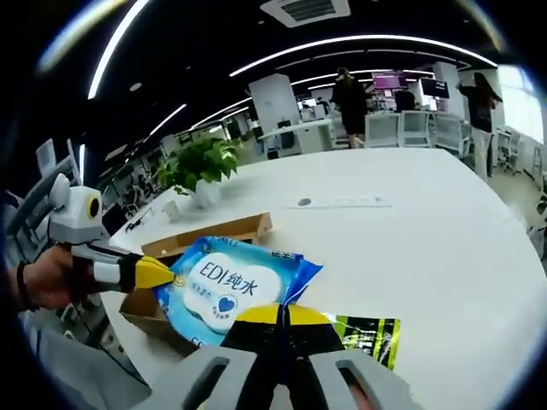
Relative to the camera, pixel x=139, y=143 sits at a depth of 4282 mm.
The white table at x=410, y=222 and pixel x=428, y=193 sit about 163 mm from each other.
The green-and-black packet at x=369, y=331 and the pack at x=226, y=290 are 191 mm apart.
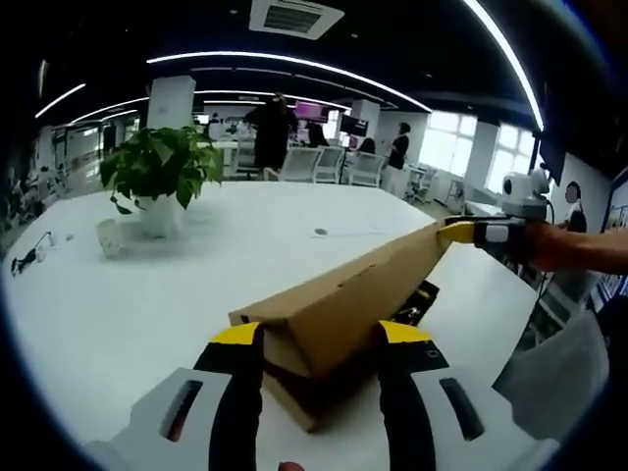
Relative to the camera, the green potted plant at x=157, y=172 sits at a depth of 336 mm.
Pixel x=178, y=106 and the green potted plant at x=157, y=172 sit about 5443 mm from each other.
The brown cardboard shoe box lid at x=343, y=299 and pixel x=195, y=278 are 372 mm apart.
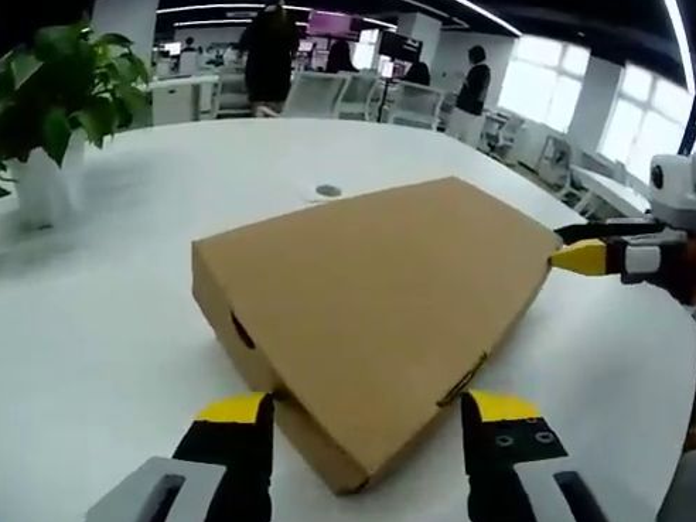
Relative to the camera, pixel x=228, y=248 sits at a depth of 153 mm.
Pixel x=536, y=156 and pixel x=290, y=446 sit about 5379 mm from each other.
Pixel x=228, y=248 and pixel x=575, y=143 are 5365 mm apart.
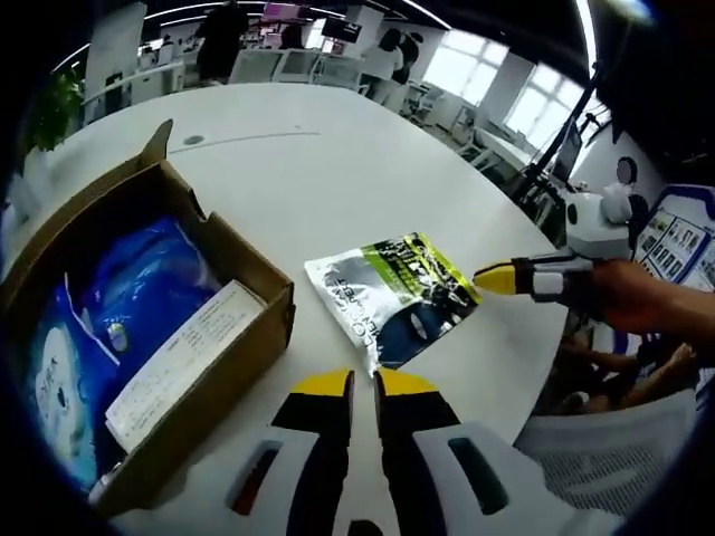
Relative to the camera, the white table at x=335, y=169 sits at a depth of 337 mm.
The white paper at x=184, y=346 and pixel x=220, y=262 sit about 54 mm from each other.
The white table at x=335, y=169 and the open cardboard shoe box at x=255, y=279 are 277 mm apart.
